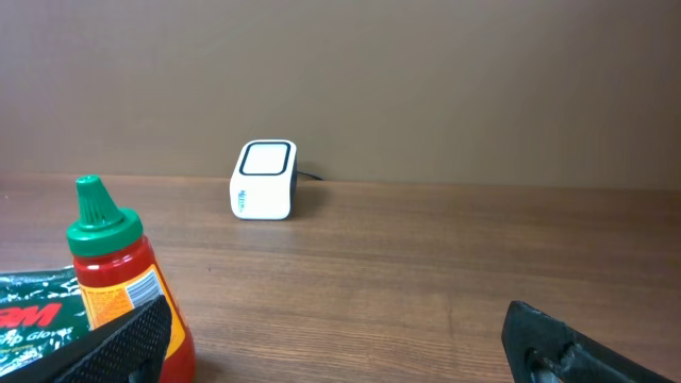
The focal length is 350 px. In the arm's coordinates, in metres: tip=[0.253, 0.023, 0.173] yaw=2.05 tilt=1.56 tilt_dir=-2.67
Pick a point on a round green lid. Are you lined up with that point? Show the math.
Round green lid: pixel (104, 232)
Where the gripper would land if lowered vertically: below the image
Error right in the image ≈ -0.141 m
Error up in the image ≈ 0.105 m
Image right, in the arm's axes = (cos(yaw), sin(yaw)) = (cos(2.05), sin(2.05)) = (-0.461, 0.887)
Image up, in the arm's axes = (-sin(yaw), cos(yaw)) = (-0.887, -0.461)
Move = error right × image right + error up × image up = -0.141 × (-0.461, 0.887) + 0.105 × (-0.887, -0.461) = (-0.028, -0.173) m
Goal = tip + move = (0.253, 0.023) + (-0.028, -0.173) = (0.225, -0.150) m
Length of the move = √((-0.028)² + (-0.173)²) = 0.175 m
Lined up (within 0.02 m)? 0.175 ≥ 0.02, so no
